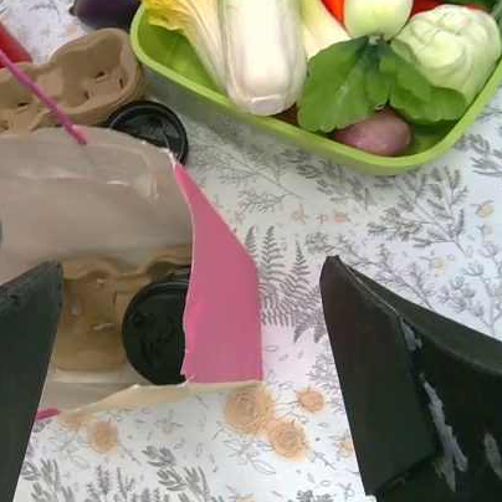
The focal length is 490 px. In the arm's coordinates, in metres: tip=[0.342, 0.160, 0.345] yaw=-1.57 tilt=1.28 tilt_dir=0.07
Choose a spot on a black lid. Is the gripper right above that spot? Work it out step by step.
Black lid: at (157, 328)
Where the gripper would land: (279, 368)
Error right in the picture ≈ -0.078 m
Error up in the picture ≈ 0.019 m
Picture right, in the arm's axes = (cos(yaw), sin(yaw)) = (cos(-1.57), sin(-1.57)) = (0.001, -1.000)
Picture up, in the arm's axes = (-sin(yaw), cos(yaw)) = (1.000, 0.001)
Move = error right × picture right + error up × picture up = -0.078 × (0.001, -1.000) + 0.019 × (1.000, 0.001) = (0.019, 0.078) m
Goal = tip + move = (0.342, 0.160) + (0.019, 0.078) = (0.361, 0.238) m
Length of the move = √(0.019² + 0.078²) = 0.080 m
Lined up (within 0.02 m)? 0.080 ≥ 0.02, so no
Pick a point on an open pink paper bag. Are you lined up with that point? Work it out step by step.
Open pink paper bag: at (221, 278)
Where the gripper would land: (279, 368)
Error right in the picture ≈ -0.014 m
Error up in the picture ≈ 0.032 m
Picture right, in the arm's axes = (cos(yaw), sin(yaw)) = (cos(-1.57), sin(-1.57)) = (0.001, -1.000)
Picture up, in the arm's axes = (-sin(yaw), cos(yaw)) = (1.000, 0.001)
Move = error right × picture right + error up × picture up = -0.014 × (0.001, -1.000) + 0.032 × (1.000, 0.001) = (0.032, 0.014) m
Goal = tip + move = (0.342, 0.160) + (0.032, 0.014) = (0.374, 0.174) m
Length of the move = √(0.032² + 0.014²) = 0.035 m
Lined up (within 0.02 m)? 0.035 ≥ 0.02, so no
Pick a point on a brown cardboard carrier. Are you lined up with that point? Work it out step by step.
Brown cardboard carrier: at (82, 310)
Where the gripper would land: (279, 368)
Error right in the picture ≈ -0.167 m
Error up in the picture ≈ 0.047 m
Picture right, in the arm's axes = (cos(yaw), sin(yaw)) = (cos(-1.57), sin(-1.57)) = (0.001, -1.000)
Picture up, in the arm's axes = (-sin(yaw), cos(yaw)) = (1.000, 0.001)
Move = error right × picture right + error up × picture up = -0.167 × (0.001, -1.000) + 0.047 × (1.000, 0.001) = (0.047, 0.167) m
Goal = tip + move = (0.342, 0.160) + (0.047, 0.167) = (0.389, 0.327) m
Length of the move = √(0.047² + 0.167²) = 0.173 m
Lined up (within 0.02 m)? 0.173 ≥ 0.02, so no
